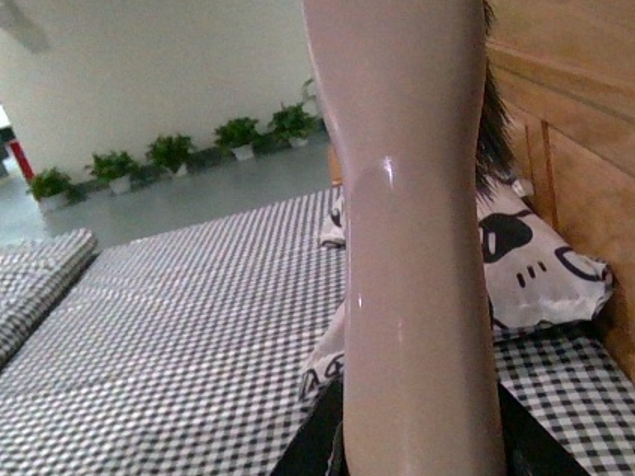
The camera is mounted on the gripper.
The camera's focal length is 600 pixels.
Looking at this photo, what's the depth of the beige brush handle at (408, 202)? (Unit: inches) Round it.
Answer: 4 in.
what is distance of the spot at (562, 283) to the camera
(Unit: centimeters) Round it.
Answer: 71 cm.
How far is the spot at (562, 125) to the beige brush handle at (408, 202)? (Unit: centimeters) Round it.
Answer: 73 cm.
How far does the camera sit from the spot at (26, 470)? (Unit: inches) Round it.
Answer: 33 in.
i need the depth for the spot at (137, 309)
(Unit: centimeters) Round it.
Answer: 126 cm.
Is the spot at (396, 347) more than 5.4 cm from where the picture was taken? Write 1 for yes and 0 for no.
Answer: 1
